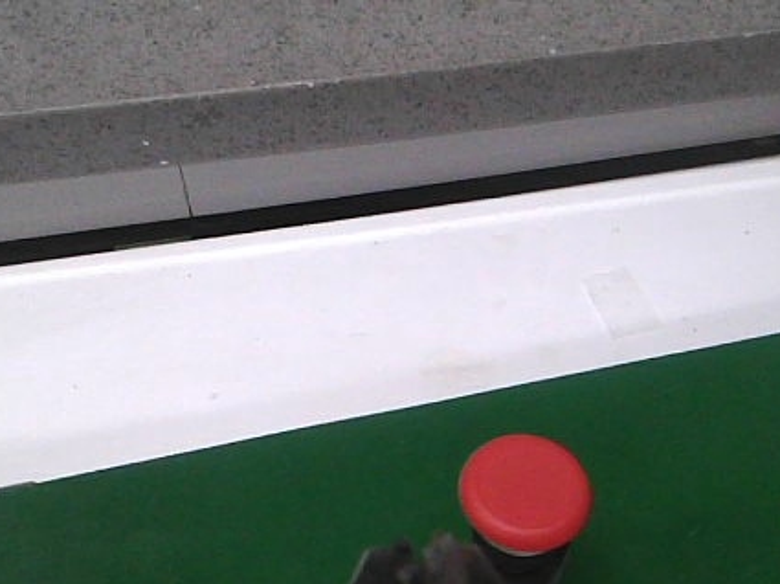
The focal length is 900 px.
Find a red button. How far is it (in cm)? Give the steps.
Location: (525, 496)
Edges: (459, 493), (591, 493)
Size in the image = 591 - 459 = 132 px
Real size ≈ 3.6 cm
Depth = focal length × real size / size in the image = 900 × 3.6 / 132 = 24.5 cm
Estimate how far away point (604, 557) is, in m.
0.324
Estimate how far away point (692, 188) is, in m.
0.548
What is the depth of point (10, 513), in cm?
33.3
